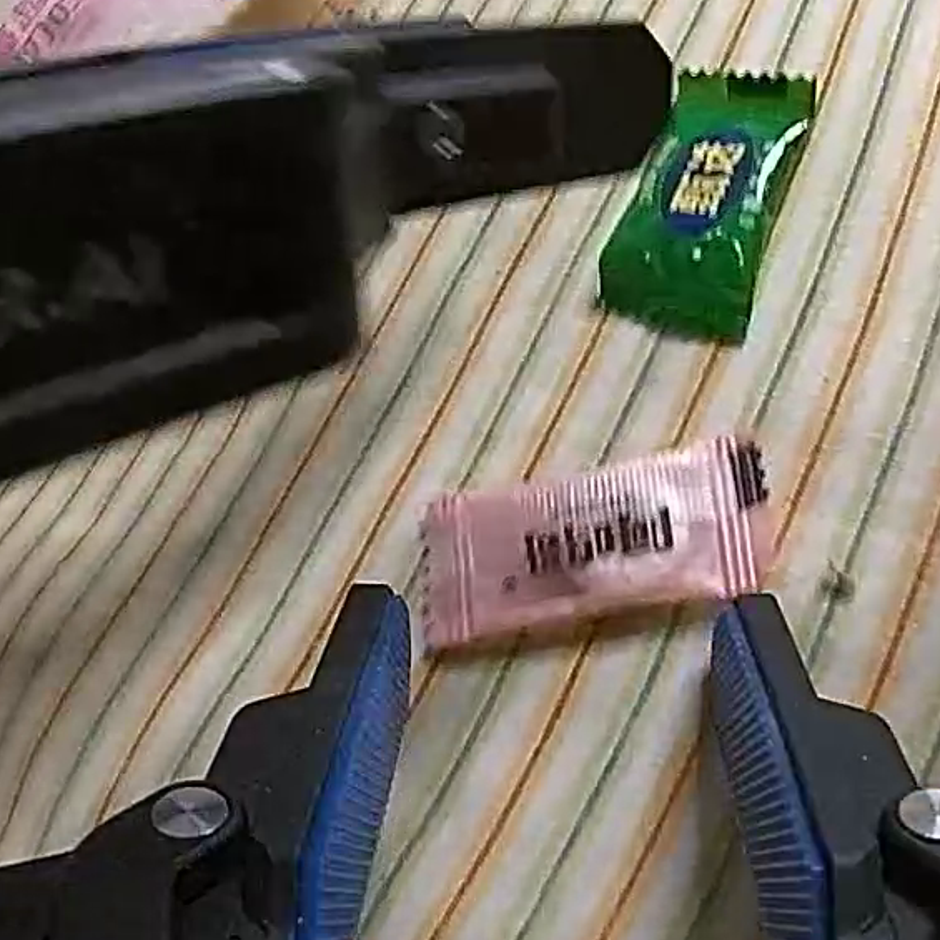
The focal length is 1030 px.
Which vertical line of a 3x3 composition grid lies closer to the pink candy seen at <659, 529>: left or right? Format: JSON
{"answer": "right"}
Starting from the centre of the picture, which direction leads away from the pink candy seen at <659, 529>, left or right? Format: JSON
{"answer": "left"}
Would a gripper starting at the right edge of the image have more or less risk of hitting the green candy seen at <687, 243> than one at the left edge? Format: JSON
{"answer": "more"}
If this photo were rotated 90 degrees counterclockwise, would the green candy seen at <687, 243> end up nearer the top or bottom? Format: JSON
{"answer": "top"}
